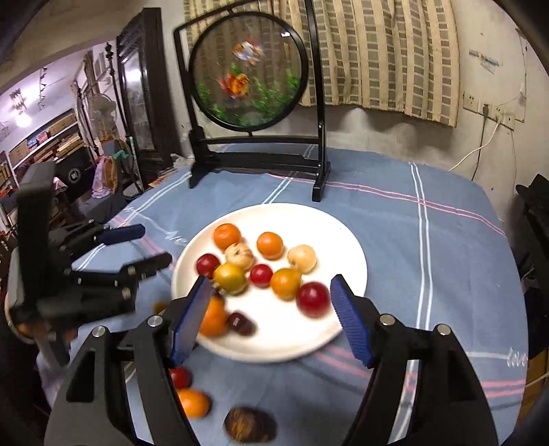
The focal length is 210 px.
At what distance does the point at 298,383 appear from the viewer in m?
0.169

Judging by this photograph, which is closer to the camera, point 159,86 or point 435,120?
point 435,120

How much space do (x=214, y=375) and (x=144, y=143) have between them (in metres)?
1.823

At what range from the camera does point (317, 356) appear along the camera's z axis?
0.189 metres

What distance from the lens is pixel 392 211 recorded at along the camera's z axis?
0.337m

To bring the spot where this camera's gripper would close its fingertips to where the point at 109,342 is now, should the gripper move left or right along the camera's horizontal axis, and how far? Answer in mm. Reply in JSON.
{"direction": "left", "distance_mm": 67}

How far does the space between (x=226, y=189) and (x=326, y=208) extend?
0.234 metres

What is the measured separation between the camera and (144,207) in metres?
0.467

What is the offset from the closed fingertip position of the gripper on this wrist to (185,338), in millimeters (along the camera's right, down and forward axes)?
(-37, 11, -56)

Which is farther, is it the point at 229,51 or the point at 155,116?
the point at 155,116

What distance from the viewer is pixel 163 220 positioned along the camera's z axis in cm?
42.4

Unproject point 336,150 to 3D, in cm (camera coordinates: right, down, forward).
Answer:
(19.4, -22.2, 58.6)

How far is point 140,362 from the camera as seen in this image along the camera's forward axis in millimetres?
49

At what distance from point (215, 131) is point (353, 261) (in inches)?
53.72

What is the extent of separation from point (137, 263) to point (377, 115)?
3.434ft

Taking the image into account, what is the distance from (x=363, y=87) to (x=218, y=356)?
0.997 metres

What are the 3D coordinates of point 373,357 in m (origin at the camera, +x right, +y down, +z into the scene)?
(0.037, 0.049, 0.059)

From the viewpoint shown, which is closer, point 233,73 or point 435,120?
point 233,73

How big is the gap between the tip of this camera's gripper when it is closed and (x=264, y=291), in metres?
0.143

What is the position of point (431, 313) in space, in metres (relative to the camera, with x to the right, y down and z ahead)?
(0.196, 0.110, 0.187)

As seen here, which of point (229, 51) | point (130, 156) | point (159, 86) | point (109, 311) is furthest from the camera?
point (130, 156)

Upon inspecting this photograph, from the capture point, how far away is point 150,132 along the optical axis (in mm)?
1327

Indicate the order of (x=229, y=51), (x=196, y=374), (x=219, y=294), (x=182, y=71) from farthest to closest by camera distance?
(x=182, y=71), (x=229, y=51), (x=219, y=294), (x=196, y=374)

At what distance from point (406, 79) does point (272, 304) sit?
95.7 cm

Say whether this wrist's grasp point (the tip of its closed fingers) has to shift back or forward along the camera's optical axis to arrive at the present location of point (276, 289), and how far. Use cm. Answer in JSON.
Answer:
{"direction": "forward", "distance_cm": 10.7}

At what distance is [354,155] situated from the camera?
0.541 metres

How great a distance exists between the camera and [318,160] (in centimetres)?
42.0
